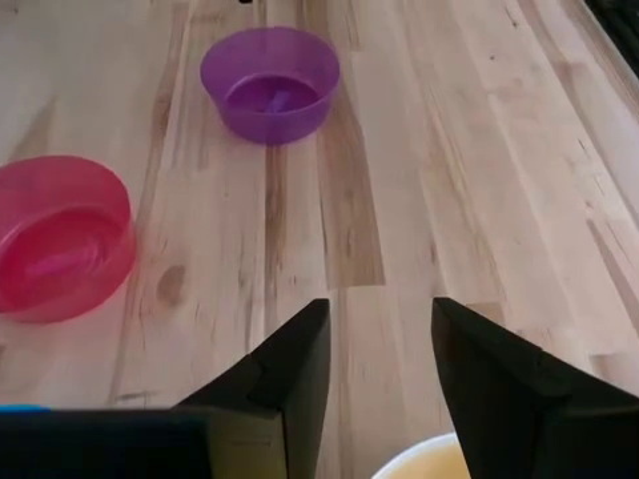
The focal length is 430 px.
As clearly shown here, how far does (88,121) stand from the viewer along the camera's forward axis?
0.396m

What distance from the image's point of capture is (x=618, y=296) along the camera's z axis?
1.023 feet

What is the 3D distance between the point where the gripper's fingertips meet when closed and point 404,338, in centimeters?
19.6

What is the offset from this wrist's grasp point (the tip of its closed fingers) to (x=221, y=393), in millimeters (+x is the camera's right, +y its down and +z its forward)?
(-32, 3, -46)

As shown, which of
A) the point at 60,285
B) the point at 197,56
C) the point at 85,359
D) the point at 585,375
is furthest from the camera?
the point at 197,56

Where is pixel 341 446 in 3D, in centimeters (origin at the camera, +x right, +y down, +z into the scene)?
(1.3, 12.4, 25.7)

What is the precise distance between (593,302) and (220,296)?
27.4cm

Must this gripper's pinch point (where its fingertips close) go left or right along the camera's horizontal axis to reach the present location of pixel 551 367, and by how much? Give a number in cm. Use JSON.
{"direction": "right", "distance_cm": 1.9}

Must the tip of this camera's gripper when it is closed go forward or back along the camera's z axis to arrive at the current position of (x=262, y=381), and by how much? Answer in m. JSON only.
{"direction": "back", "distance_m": 0.043}

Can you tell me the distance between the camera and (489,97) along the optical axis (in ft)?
1.404

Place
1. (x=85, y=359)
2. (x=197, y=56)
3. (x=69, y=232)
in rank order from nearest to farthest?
(x=85, y=359) → (x=69, y=232) → (x=197, y=56)

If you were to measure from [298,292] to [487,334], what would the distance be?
0.772 ft

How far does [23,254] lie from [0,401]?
3.99 inches

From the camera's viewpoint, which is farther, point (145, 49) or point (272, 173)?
point (145, 49)

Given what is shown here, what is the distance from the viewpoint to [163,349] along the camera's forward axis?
0.287 metres

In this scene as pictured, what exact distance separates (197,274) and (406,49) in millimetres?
330

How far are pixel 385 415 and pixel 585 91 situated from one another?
1.306 feet

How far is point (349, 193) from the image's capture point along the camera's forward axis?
35.9 cm

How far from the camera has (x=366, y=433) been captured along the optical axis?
0.261m

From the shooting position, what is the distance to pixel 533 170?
376mm

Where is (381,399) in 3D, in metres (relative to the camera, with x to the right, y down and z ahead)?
(0.040, 0.102, 0.272)

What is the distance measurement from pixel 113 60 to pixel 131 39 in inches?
1.47

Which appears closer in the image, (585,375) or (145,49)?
(585,375)

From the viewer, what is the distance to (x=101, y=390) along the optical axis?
0.273 metres

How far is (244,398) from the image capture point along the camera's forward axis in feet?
0.198

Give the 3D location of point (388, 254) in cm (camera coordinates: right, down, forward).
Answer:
(5.3, 1.2, 32.8)

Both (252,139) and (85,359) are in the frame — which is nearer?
(85,359)
